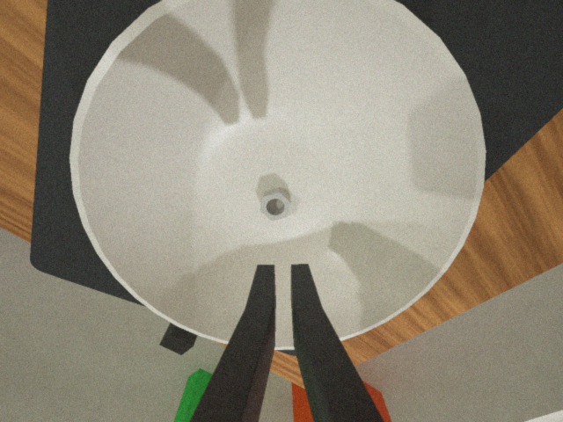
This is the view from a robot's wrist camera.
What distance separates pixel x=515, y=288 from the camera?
I'd estimate 1.524 m.
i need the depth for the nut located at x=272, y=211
Depth: 0.148 m.
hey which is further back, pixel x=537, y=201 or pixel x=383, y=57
pixel x=537, y=201
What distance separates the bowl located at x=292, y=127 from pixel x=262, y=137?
About 0.020 m apart.
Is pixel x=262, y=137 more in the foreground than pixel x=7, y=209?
yes
